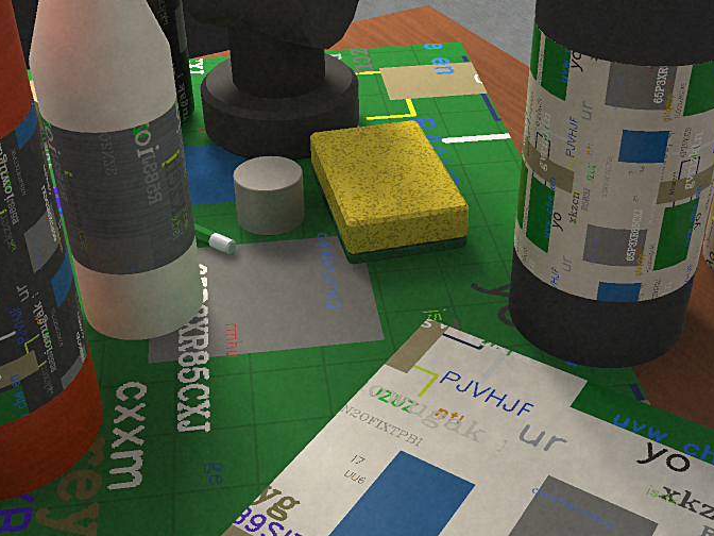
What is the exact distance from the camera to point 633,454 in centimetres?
43.2

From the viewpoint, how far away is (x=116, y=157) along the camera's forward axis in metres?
0.441

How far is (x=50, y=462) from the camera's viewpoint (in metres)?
0.422

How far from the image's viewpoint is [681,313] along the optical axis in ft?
1.569

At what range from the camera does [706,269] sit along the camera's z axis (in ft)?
1.777

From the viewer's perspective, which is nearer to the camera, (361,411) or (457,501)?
(457,501)

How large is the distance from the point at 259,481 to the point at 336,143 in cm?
24.3

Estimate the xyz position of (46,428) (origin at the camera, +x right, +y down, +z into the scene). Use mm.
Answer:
(-126, 65, 413)

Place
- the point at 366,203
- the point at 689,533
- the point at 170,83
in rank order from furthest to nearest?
the point at 366,203, the point at 170,83, the point at 689,533

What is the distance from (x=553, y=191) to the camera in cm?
43.9

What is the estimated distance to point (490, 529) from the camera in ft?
1.318

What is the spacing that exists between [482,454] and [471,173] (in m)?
0.236

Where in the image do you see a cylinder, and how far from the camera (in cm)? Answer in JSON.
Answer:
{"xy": [269, 195], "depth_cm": 55.7}

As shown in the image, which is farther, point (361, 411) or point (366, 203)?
point (366, 203)

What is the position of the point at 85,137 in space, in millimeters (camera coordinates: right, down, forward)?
(-116, -56, 435)

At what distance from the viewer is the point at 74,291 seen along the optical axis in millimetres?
417

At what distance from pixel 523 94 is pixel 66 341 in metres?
0.414

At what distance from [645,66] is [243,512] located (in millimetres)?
238

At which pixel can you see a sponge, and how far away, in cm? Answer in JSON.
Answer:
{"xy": [388, 191], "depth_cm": 55.7}
